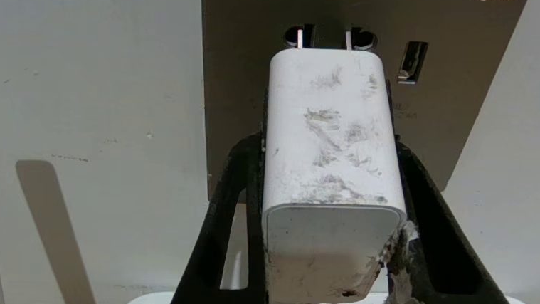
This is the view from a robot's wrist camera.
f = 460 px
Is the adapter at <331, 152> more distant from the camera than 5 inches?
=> no
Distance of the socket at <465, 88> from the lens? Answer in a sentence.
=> The distance between the lens and the socket at <465, 88> is 5.6 inches.
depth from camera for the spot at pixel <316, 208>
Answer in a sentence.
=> Along the camera's viewing axis, the spot at pixel <316, 208> is 3.1 inches out.
